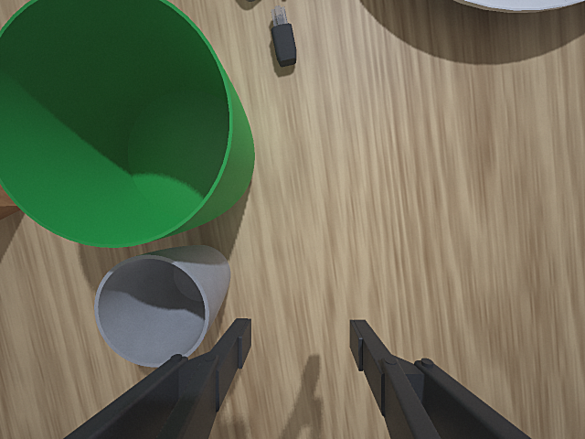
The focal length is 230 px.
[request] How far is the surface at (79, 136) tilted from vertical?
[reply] ~4°
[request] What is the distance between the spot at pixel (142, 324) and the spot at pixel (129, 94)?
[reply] ~7 inches
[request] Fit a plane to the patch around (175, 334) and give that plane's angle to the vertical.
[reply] ~5°
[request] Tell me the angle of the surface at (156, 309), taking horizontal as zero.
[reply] ~83°
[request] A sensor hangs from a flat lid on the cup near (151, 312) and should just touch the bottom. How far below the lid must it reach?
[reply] ~3 inches
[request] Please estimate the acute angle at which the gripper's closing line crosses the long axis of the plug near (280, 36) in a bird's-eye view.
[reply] ~79°
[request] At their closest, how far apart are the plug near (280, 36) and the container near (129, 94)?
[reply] ~2 inches
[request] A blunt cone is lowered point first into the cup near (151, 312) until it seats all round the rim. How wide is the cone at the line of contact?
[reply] ~3 inches
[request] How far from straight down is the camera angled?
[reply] ~5°
